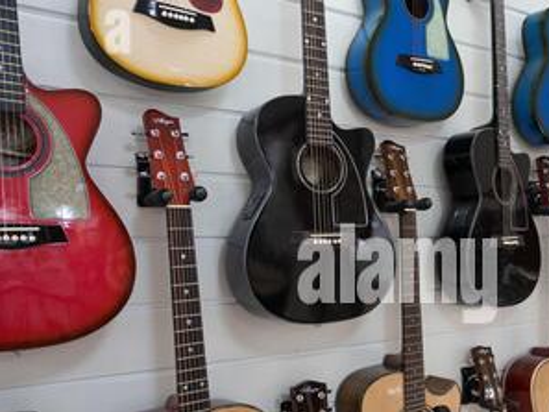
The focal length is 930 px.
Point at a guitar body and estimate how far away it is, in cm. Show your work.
Location: (300, 215)
Edges: (298, 322), (300, 96)
Size in the image = √((300 − 298)² + (322 − 96)²) = 226 px
Real size ≈ 48.1 cm
Depth = focal length × real size / size in the image = 930 × 48.1 / 226 = 197.9 cm
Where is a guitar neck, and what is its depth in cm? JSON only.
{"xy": [189, 340], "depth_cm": 186.9}
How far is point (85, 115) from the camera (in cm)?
175.6
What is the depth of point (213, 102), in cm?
203.5
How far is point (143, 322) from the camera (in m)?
1.945
